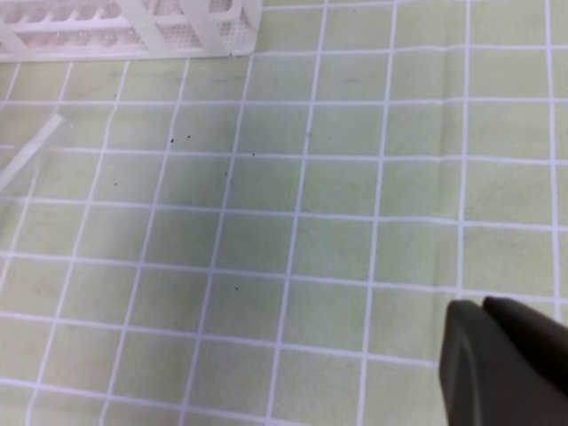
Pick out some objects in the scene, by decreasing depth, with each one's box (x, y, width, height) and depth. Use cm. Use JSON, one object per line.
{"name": "translucent white plastic stick", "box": [0, 114, 64, 79], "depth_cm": 39.0}
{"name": "white plastic basket", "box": [0, 0, 262, 62], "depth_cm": 38.9}

